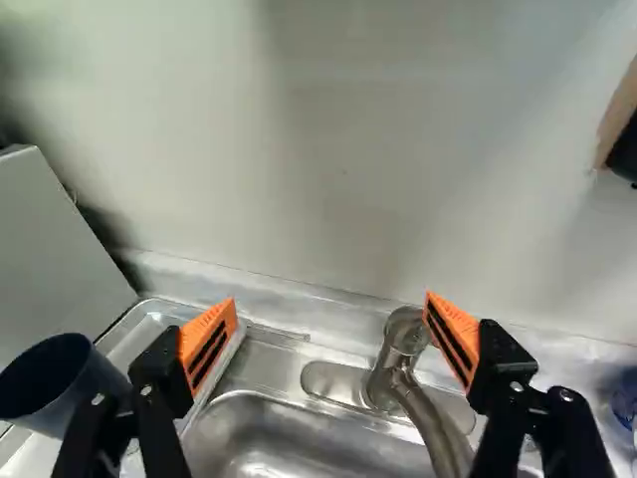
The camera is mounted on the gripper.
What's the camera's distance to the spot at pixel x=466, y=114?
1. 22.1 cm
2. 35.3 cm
1. 22.1 cm
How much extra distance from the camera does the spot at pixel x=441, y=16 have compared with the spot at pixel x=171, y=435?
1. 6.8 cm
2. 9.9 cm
2. 9.9 cm
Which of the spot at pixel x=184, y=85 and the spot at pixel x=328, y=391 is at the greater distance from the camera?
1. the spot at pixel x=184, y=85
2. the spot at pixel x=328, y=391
2. the spot at pixel x=328, y=391
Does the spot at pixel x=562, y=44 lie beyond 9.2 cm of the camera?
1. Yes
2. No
1. Yes
